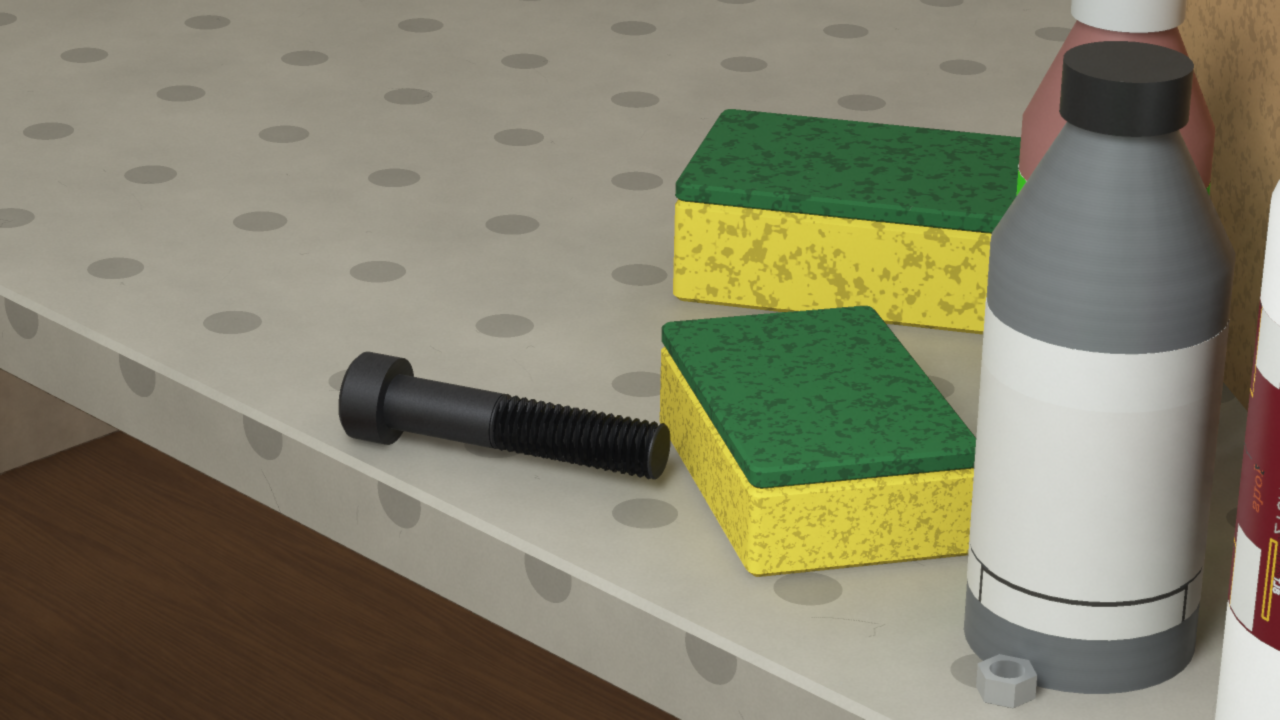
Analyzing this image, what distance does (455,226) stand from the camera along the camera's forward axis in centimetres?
102.8

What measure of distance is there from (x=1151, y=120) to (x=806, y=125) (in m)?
0.301

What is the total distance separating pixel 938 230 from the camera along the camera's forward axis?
943 mm

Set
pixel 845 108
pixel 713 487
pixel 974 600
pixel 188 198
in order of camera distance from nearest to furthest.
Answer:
pixel 974 600 < pixel 713 487 < pixel 188 198 < pixel 845 108

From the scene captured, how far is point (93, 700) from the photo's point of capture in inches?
101.69

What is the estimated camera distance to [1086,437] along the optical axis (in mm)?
730

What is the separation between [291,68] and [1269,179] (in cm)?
42.7

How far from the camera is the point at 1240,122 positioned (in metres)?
0.900

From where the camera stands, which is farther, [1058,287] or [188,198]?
[188,198]

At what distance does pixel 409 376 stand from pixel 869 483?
0.470 feet

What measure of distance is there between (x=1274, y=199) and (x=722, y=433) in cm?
19.2

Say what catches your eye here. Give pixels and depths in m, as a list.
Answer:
- bottle (1101, 388): 0.725 m
- sponge (842, 217): 0.949 m

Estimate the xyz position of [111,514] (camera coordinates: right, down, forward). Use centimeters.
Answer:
(-48.9, 14.3, 288.9)

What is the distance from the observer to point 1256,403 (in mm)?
691

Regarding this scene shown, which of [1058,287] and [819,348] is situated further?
[819,348]

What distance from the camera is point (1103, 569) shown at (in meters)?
0.744

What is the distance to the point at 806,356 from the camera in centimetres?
85.9

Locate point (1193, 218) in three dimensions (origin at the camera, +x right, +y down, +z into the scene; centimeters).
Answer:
(12.8, -3.3, 72.1)
